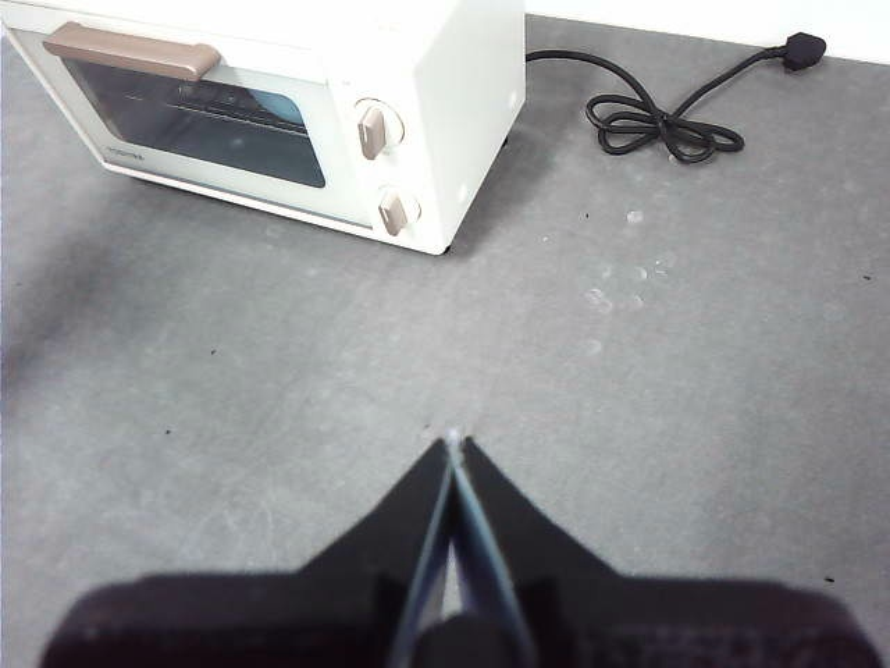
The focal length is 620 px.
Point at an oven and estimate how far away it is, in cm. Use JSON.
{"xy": [299, 105], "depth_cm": 43.4}
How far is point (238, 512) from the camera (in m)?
0.44
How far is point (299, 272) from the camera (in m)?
0.55
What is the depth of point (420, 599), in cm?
8.6
